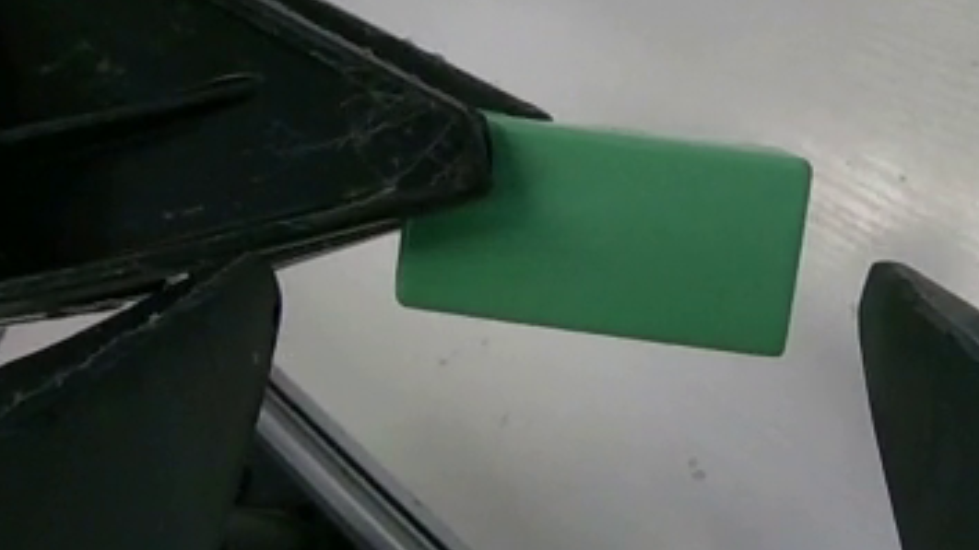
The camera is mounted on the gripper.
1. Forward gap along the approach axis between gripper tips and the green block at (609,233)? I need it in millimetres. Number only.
11
